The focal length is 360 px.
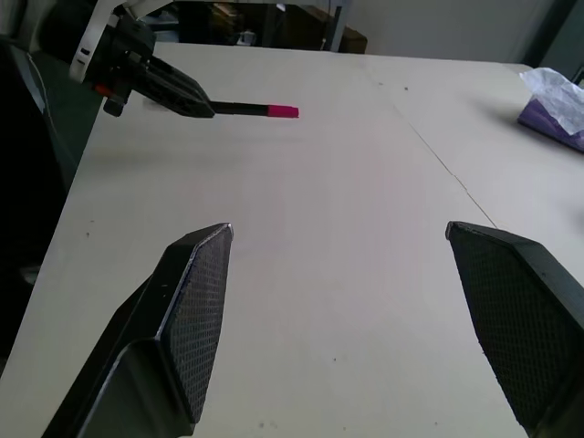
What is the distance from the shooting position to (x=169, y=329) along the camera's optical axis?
6.1cm

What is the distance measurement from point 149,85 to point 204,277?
26.1 cm

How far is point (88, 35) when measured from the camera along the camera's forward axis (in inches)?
10.07

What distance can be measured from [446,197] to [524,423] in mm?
323

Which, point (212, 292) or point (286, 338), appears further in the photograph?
point (286, 338)

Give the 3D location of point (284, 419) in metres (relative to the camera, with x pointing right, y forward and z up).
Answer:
(-0.002, 0.194, -0.109)

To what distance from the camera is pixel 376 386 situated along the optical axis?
0.208 m

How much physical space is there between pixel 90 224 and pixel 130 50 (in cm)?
13.9

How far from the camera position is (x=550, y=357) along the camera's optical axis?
6.2cm

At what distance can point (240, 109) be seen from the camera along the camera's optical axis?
0.345 metres

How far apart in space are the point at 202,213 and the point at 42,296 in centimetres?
12.7

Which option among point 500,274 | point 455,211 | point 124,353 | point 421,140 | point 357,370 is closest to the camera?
point 124,353

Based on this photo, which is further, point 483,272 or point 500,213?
point 500,213

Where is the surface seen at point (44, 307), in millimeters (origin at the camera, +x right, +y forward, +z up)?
(-157, 230, -57)

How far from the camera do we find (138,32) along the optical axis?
10.91 inches

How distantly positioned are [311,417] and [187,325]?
0.158 meters

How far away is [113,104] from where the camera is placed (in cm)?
29.6

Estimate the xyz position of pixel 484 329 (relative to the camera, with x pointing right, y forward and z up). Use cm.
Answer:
(4.6, 8.2, -2.6)

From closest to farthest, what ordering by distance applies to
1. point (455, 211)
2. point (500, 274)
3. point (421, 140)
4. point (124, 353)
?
point (124, 353) < point (500, 274) < point (455, 211) < point (421, 140)

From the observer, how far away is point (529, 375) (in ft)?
0.220

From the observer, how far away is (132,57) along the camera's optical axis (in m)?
0.275

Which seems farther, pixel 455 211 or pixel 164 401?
pixel 455 211

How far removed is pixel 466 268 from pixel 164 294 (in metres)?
0.073
